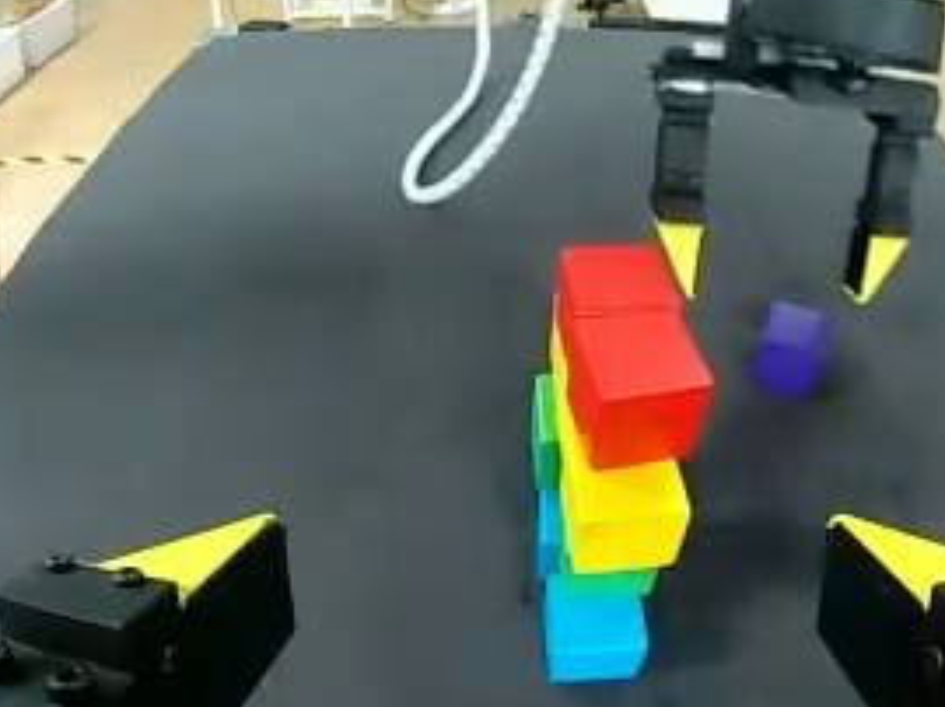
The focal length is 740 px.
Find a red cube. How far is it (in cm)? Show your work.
Pixel: (642, 383)
Opposite edges: (632, 312), (648, 458)
Size in pixels = √((648 − 632)² + (458 − 312)²) = 147 px
Actual size ≈ 4.0 cm
Depth = focal length × actual size / size in pixels = 740 × 4.0 / 147 = 20.1 cm
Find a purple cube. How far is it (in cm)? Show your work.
Pixel: (796, 337)
Opposite edges: (781, 394), (805, 310)
Size in pixels = √((805 − 781)² + (394 − 310)²) = 87 px
Actual size ≈ 4.2 cm
Depth = focal length × actual size / size in pixels = 740 × 4.2 / 87 = 35.7 cm
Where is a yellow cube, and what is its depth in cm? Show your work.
Pixel: (624, 512)
Opposite edges: (560, 476), (678, 468)
Size in pixels = √((678 − 560)² + (476 − 468)²) = 118 px
Actual size ≈ 3.3 cm
Depth = focal length × actual size / size in pixels = 740 × 3.3 / 118 = 20.7 cm
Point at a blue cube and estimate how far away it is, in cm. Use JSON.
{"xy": [596, 635], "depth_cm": 21.6}
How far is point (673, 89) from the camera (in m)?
0.31
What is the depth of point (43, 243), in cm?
38.8
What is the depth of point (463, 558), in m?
0.26
